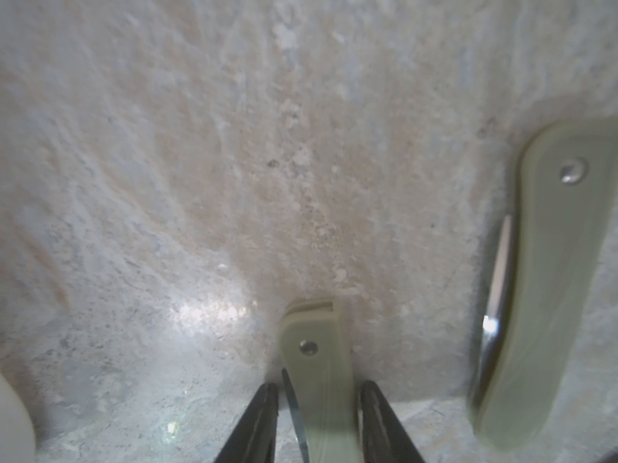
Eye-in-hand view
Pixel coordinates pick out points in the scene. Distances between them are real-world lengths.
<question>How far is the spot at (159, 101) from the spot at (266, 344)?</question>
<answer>About 7.4 cm, straight-line.</answer>
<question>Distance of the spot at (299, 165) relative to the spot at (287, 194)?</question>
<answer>approx 0.8 cm</answer>
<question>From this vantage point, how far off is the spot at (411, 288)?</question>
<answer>Roughly 8.1 cm.</answer>
